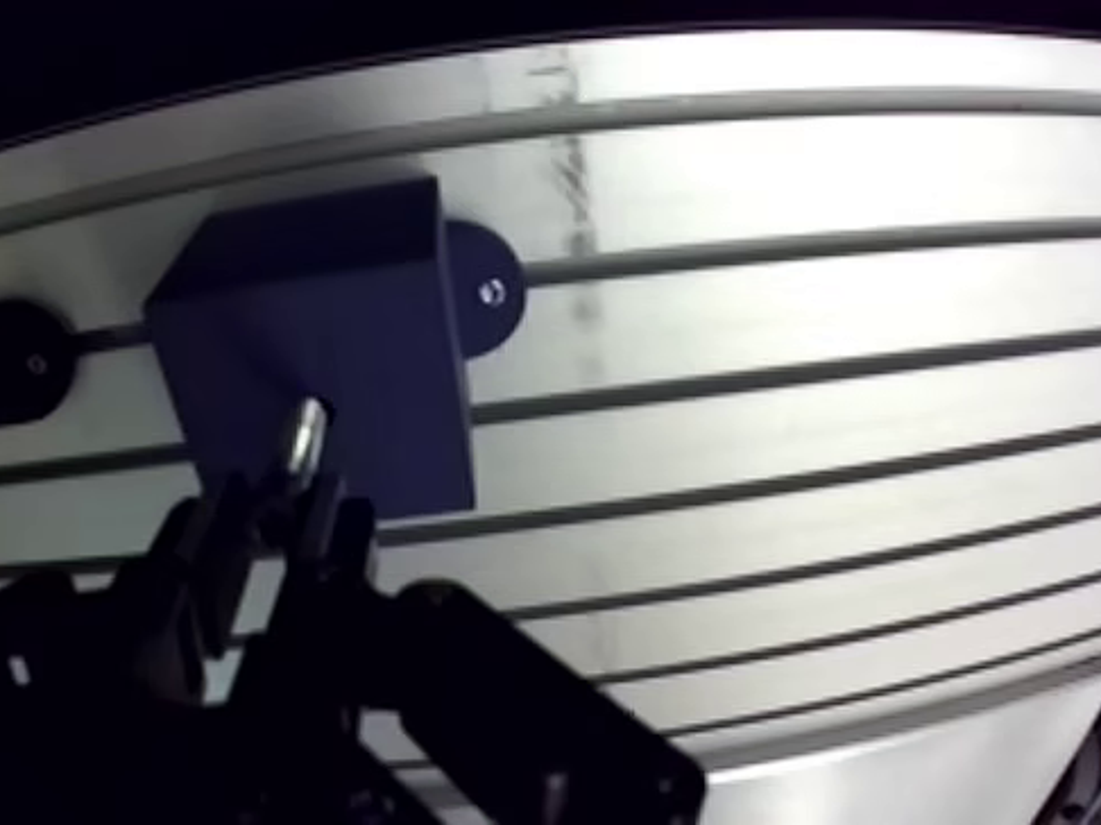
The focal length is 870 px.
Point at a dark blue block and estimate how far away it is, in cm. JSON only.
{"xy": [302, 300], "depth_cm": 20.6}
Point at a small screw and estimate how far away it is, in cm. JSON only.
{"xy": [492, 291], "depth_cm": 26.8}
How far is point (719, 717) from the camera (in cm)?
40.0
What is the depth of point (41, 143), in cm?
25.0
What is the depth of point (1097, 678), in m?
0.39
